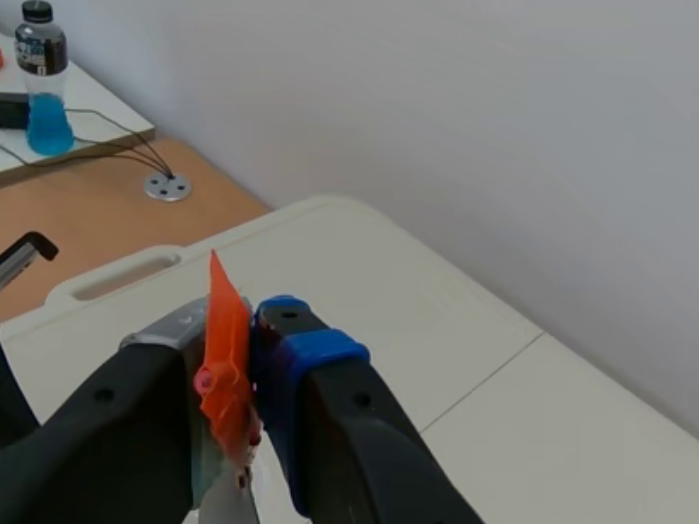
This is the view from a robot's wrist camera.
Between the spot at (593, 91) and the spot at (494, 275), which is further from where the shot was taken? Looks like the spot at (494, 275).
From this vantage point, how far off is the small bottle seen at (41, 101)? That's 0.991 m.
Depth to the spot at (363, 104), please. Maybe 0.842 m.
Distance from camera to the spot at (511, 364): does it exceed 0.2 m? Yes.
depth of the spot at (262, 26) Around 0.909 m.
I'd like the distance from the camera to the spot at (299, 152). The camera is 0.951 m from the spot at (299, 152).
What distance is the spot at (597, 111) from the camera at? Estimated at 0.650 m.
